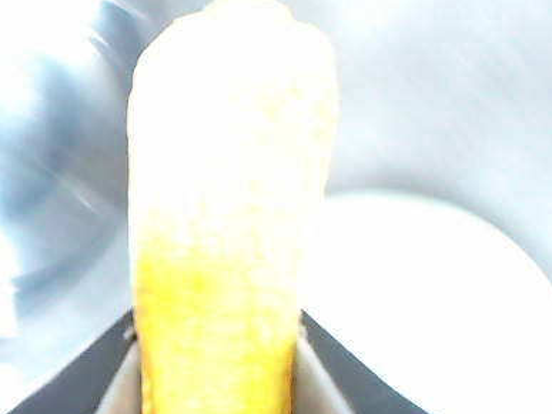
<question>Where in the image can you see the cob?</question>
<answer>[227, 290]</answer>
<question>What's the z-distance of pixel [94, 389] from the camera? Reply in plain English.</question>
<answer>Along the camera's viewing axis, pixel [94, 389] is 9.3 cm out.</answer>
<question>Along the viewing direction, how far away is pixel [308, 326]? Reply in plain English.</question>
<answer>Pixel [308, 326] appears at a camera distance of 12.3 cm.</answer>
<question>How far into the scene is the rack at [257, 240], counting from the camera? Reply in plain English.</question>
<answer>There isn't a rack in this view.</answer>
